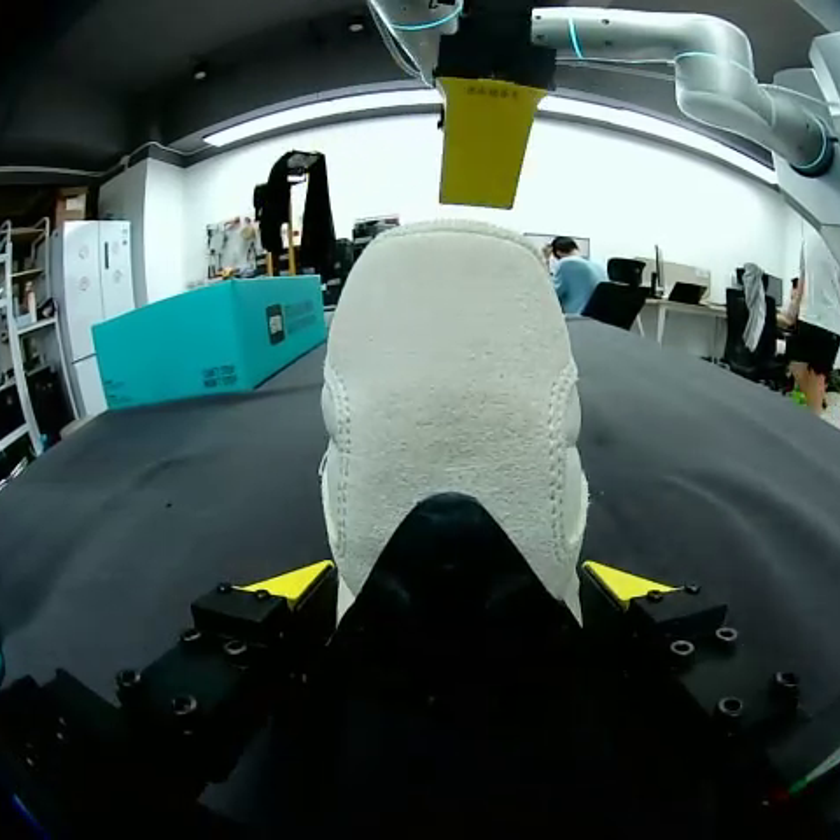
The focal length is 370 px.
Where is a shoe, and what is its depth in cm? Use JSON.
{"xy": [450, 403], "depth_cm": 7.5}
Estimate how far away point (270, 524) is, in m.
0.168
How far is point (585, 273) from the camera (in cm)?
214.4
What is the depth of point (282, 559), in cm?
14.5
